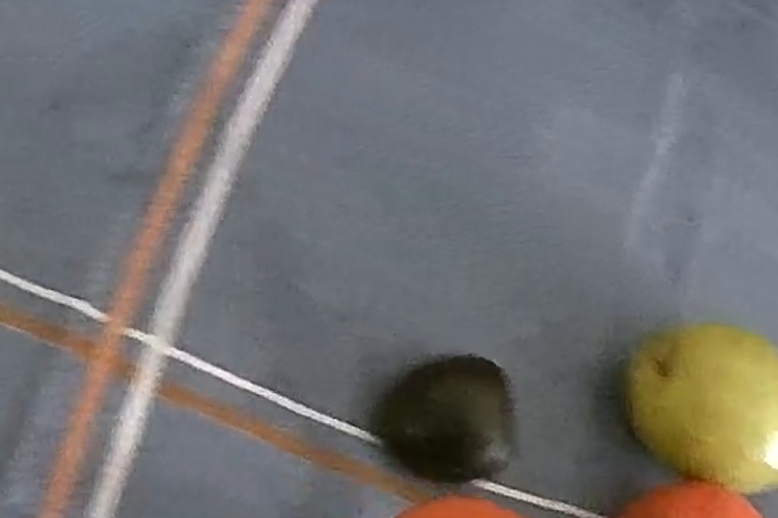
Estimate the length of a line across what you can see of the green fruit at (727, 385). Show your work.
Real size ≈ 3.6 cm
Edges: (699, 480), (744, 330)
Apparent size = sqrt((744 - 699)^2 + (480 - 330)^2) = 157 px
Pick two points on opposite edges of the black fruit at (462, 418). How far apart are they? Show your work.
Real size ≈ 2.9 cm
Edges: (376, 432), (512, 410)
Apparent size = sqrt((512 - 376)^2 + (432 - 410)^2) = 138 px
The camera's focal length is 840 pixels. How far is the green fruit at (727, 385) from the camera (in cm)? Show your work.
Distance from the camera = focal length * real size / apparent size = 840 * 3.6 / 157 = 19.3 cm
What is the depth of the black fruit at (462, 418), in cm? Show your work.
Distance from the camera = focal length * real size / apparent size = 840 * 2.9 / 138 = 17.7 cm
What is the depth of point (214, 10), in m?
0.185
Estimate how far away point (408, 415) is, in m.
0.169
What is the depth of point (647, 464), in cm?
20.1
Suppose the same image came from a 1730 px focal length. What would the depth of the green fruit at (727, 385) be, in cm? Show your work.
Distance from the camera = focal length * real size / apparent size = 1730 * 3.6 / 157 = 39.7 cm
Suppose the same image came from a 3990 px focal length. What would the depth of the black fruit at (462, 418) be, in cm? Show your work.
Distance from the camera = focal length * real size / apparent size = 3990 * 2.9 / 138 = 83.8 cm
